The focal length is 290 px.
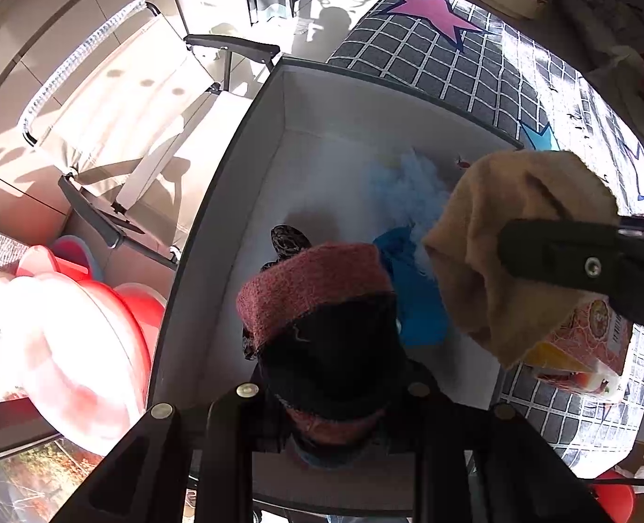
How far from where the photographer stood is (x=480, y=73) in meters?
0.31

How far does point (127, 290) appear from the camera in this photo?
2.032 ft

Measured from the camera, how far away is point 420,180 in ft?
0.71

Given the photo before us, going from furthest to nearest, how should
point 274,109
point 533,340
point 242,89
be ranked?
point 242,89
point 274,109
point 533,340

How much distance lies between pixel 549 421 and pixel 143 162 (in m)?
0.88

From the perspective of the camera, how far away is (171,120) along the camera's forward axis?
0.57 m

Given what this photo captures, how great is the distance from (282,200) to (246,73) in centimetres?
105.0

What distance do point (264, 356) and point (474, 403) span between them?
15.9cm

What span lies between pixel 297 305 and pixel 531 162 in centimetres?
8.8

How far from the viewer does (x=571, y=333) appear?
0.333 ft

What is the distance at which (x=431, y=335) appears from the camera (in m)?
0.19

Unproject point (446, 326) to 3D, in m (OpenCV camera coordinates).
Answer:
(0.092, 0.048, 0.194)

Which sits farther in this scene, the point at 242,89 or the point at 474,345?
the point at 242,89

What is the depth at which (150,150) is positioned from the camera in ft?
1.84

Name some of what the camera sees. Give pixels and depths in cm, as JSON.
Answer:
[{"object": "grey open box", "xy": [217, 207], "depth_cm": 16.6}, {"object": "bright blue cloth", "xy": [413, 291], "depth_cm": 19.5}, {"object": "beige folding chair", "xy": [142, 132], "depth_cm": 52.4}, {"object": "red-pink knitted cuff", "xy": [311, 291], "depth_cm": 8.3}]

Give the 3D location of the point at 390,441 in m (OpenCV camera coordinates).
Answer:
(0.019, 0.051, 0.068)

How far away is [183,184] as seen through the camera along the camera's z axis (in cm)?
59.2

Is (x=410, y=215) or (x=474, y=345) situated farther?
(x=410, y=215)
